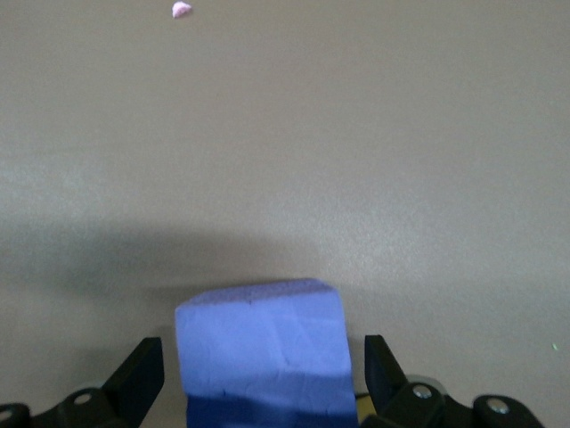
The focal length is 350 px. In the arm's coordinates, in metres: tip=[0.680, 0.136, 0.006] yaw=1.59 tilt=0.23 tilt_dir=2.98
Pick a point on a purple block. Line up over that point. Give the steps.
Purple block: pixel (263, 347)
Where the gripper would land: (264, 341)
Gap right in the image ~ 0.001 m
Gap up in the image ~ 0.011 m
Image right, in the arm's axes = (cos(yaw), sin(yaw)) = (cos(1.59), sin(1.59)) = (-0.019, 1.000)
Image up, in the arm's axes = (-sin(yaw), cos(yaw)) = (-1.000, -0.019)
Move = gap right * image right + gap up * image up = 0.001 * (-0.019, 1.000) + 0.011 * (-1.000, -0.019) = (-0.011, 0.001) m
Target = tip + move = (0.680, 0.136) + (-0.011, 0.001) = (0.669, 0.137) m
Distance to move = sqrt((-0.011)**2 + 0.001**2) = 0.011 m
Already lined up (within 0.02 m)? 0.011 < 0.02, so yes
